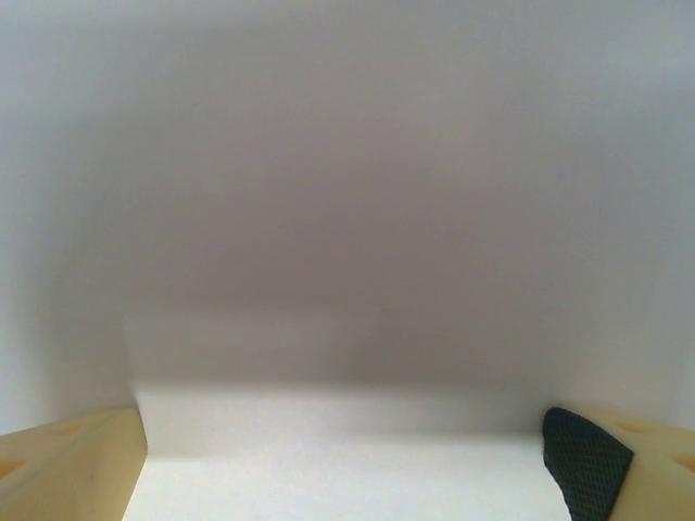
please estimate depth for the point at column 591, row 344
87mm
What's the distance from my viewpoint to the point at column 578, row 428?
82mm
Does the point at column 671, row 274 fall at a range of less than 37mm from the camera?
nope
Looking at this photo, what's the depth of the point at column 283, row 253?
81mm
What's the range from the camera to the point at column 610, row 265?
82mm
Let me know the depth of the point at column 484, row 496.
97mm
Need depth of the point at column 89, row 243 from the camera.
81mm
